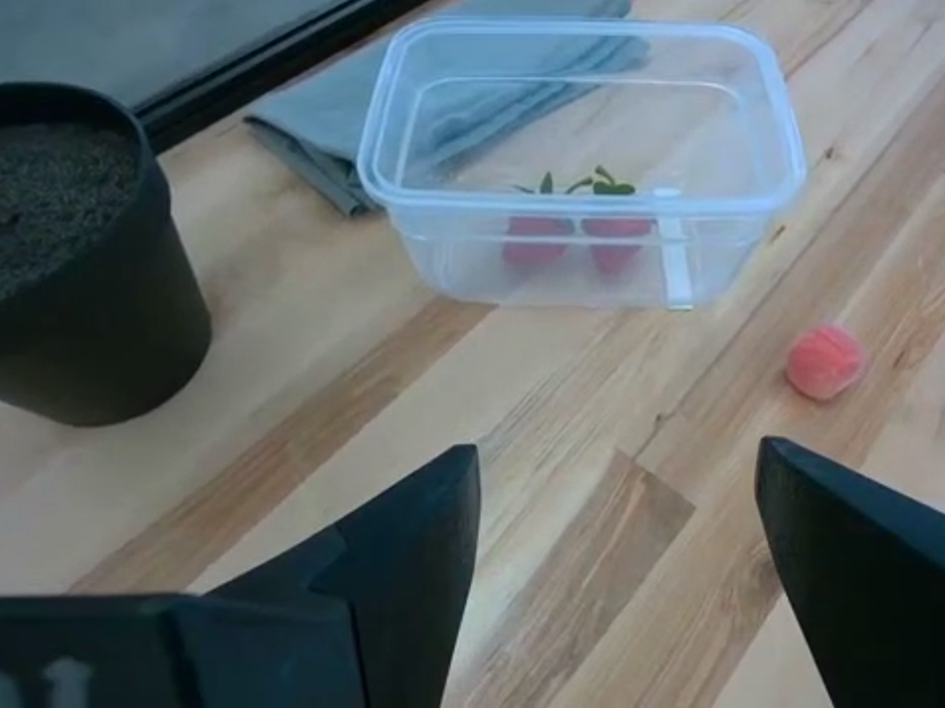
Aligning the claw with the potted plant near (44, 252) in the tool frame takes 19.1 cm left and 1.4 cm up.
In the pointing direction, the distance still to close between the jaws and the potted plant near (44, 252) is 12.7 cm.
